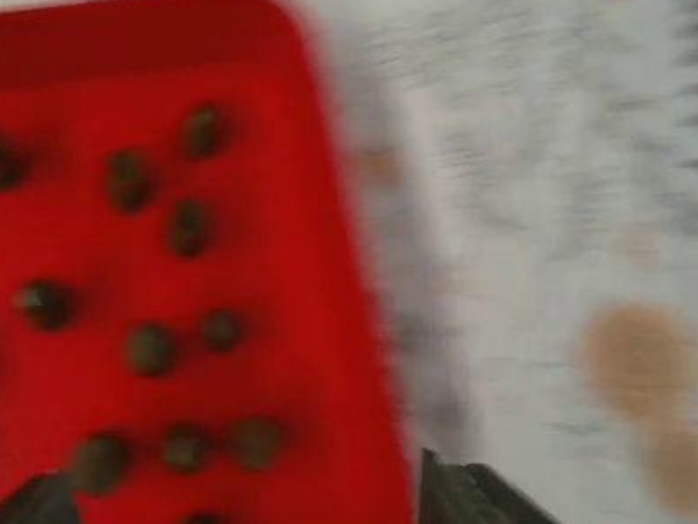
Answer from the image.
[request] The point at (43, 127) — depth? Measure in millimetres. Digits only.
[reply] 255
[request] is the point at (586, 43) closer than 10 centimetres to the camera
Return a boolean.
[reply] False
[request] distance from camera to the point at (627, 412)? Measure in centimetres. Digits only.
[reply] 29.2
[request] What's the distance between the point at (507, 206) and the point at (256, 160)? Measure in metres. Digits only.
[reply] 0.096
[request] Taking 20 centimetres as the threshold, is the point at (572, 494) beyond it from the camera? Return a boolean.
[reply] True
